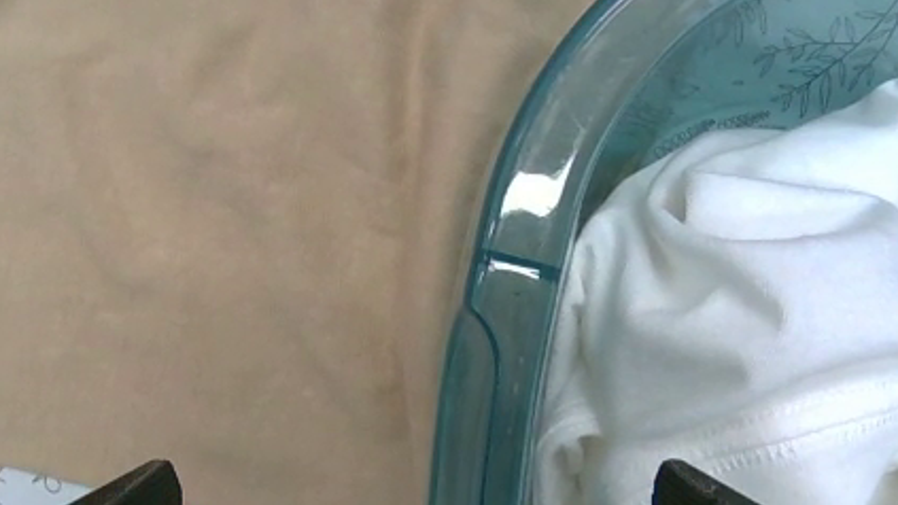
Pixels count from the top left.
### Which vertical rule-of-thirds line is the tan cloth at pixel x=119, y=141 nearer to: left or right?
left

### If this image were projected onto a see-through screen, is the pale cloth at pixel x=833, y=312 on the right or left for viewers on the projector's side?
right

